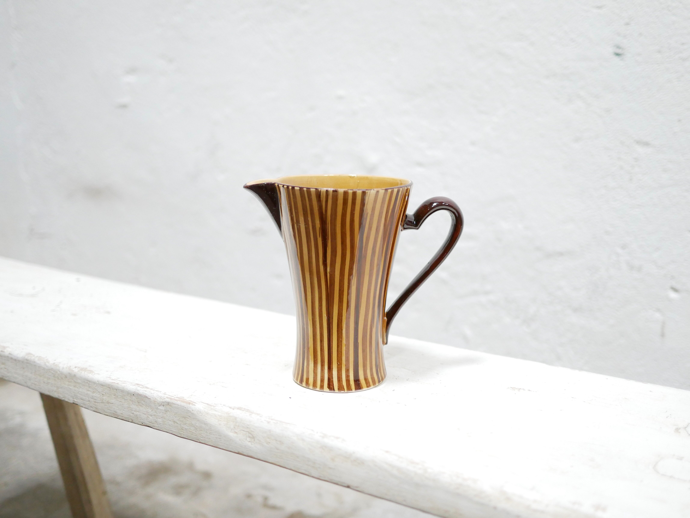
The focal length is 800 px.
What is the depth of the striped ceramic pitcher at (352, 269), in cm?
76.0
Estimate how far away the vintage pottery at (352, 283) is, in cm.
76.0
